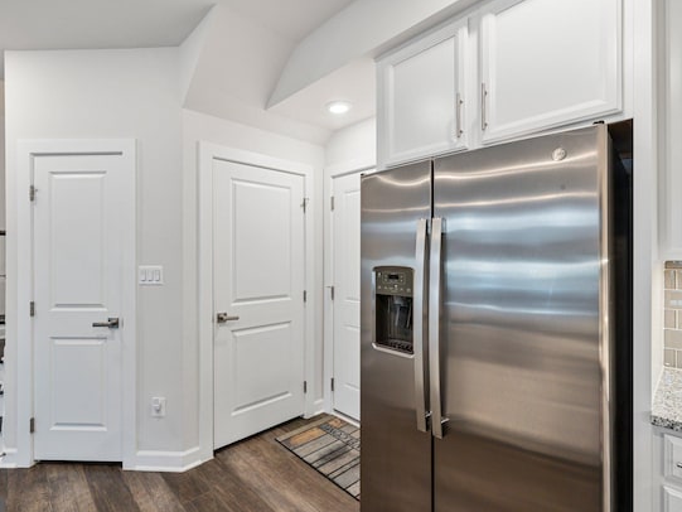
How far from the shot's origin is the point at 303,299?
3.06 meters

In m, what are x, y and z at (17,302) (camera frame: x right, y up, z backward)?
(-2.02, -0.29, -2.28)

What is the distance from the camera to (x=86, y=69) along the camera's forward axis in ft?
7.61

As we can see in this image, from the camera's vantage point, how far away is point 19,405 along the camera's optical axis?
7.46 ft

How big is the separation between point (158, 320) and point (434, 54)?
2105 millimetres

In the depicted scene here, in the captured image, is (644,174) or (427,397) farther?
(427,397)

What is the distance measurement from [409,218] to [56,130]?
2.29 metres

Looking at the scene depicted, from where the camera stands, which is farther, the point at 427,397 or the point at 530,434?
the point at 427,397

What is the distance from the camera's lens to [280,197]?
2891mm

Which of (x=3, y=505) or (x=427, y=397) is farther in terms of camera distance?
(x=3, y=505)

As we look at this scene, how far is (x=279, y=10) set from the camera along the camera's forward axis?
201 centimetres

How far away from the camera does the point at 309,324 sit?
3106 millimetres

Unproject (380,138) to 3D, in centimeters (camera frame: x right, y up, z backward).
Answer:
(18, 56, -183)

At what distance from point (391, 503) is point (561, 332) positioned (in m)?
0.99

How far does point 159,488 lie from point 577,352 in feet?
7.35

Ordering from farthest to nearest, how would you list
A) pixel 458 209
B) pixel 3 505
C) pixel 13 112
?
pixel 13 112, pixel 3 505, pixel 458 209

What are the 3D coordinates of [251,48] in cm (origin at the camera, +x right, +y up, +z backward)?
(-53, 122, -222)

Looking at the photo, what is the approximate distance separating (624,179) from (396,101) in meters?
0.93

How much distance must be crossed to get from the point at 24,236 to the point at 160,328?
39.9 inches

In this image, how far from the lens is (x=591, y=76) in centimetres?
120

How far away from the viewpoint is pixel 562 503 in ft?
3.72

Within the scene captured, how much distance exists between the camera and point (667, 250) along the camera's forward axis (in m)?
1.27

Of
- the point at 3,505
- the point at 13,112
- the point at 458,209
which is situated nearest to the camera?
the point at 458,209
